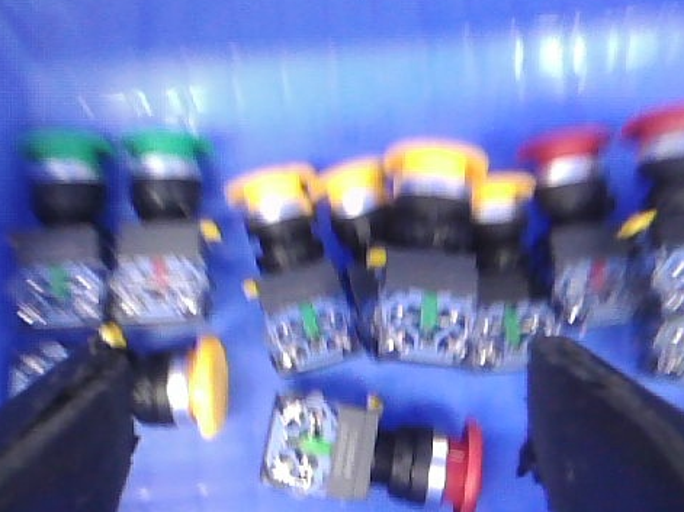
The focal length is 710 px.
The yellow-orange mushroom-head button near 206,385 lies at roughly 10.3 inches from the camera.
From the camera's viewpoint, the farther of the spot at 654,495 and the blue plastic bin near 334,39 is the blue plastic bin near 334,39.
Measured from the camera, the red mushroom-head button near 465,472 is 10.7 inches away.
